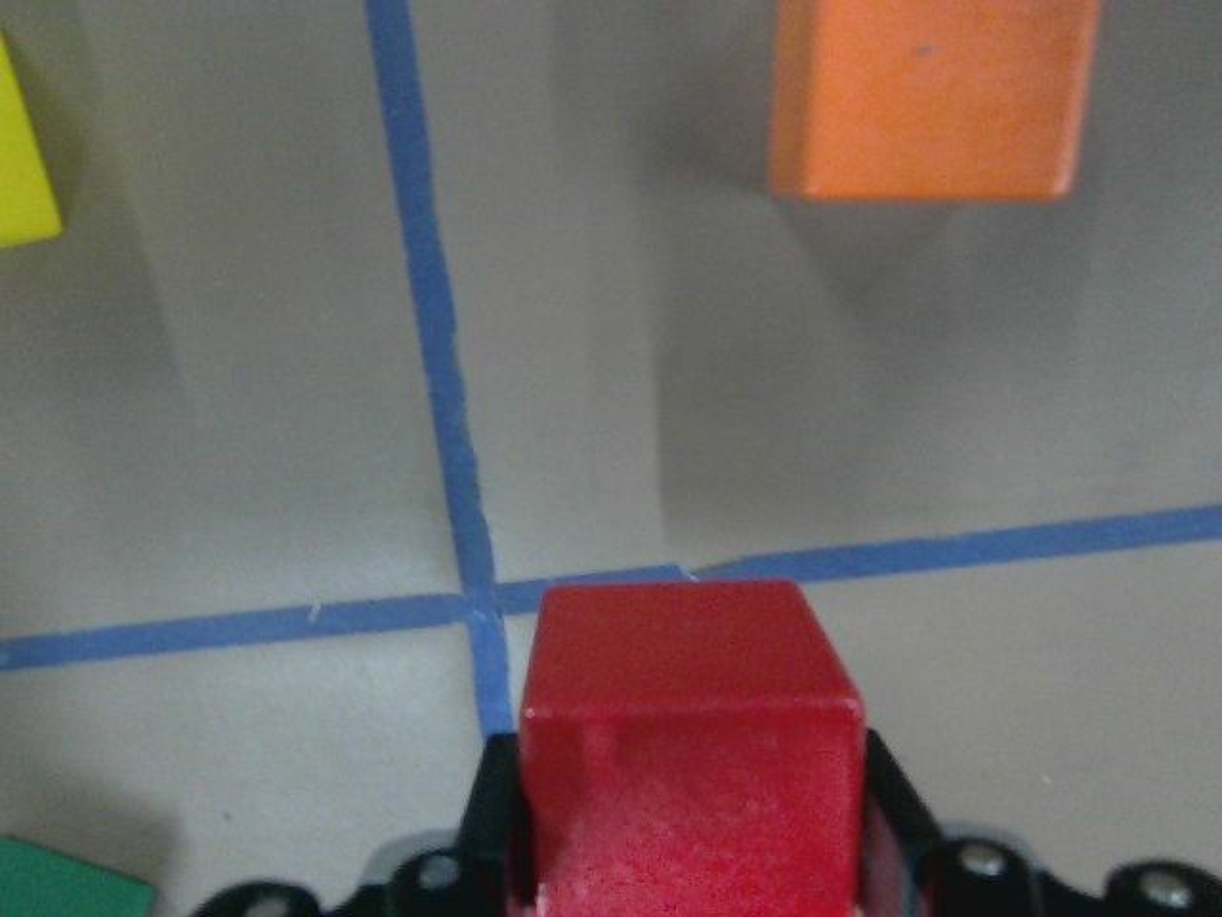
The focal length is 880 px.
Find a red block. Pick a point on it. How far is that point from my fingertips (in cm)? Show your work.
Where the fingertips would meet: pixel (682, 784), depth ≈ 16.0 cm
Red block: pixel (688, 734), depth ≈ 12.3 cm
Forward = object depth - fingertip depth = 12.3 - 16.0 = -3.7 cm
Right of the fingertips ≈ -0.2 cm
Down from the fingertips ≈ -2.1 cm
Straight-line distance = √(forward² + right² + down²) = √((-3.7)² + (-0.2)² + (-2.1)²) = 4.3 cm
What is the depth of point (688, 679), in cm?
12.8
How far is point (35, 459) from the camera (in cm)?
22.9
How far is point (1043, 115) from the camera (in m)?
0.157
